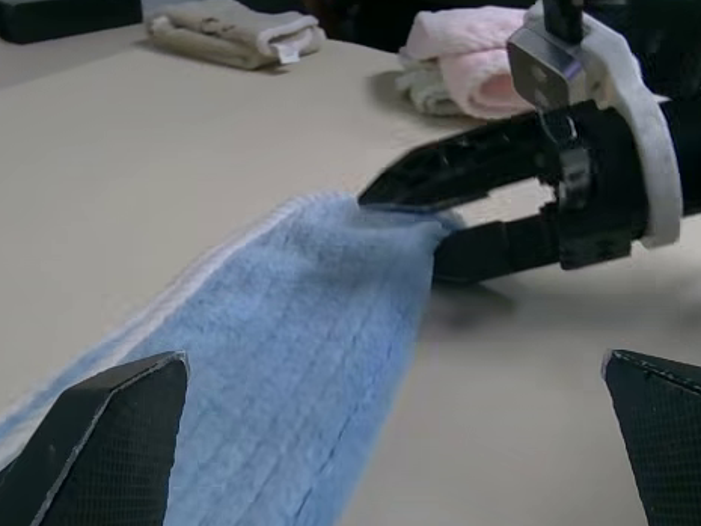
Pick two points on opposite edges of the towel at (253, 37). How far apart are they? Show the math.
Actual span ≈ 17.6 cm
Edge pixels: (152, 15), (317, 51)
Span in pixels = √((317 - 152)² + (51 - 15)²) = 169 px
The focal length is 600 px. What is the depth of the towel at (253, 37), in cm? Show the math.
Depth = focal length × actual span / span in pixels = 600 × 17.6 / 169 = 62.5 cm
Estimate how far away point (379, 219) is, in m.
0.276
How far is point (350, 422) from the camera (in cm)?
20.4
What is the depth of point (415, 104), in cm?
51.0
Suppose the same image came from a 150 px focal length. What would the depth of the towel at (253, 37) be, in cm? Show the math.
Depth = focal length × actual span / span in pixels = 150 × 17.6 / 169 = 15.6 cm
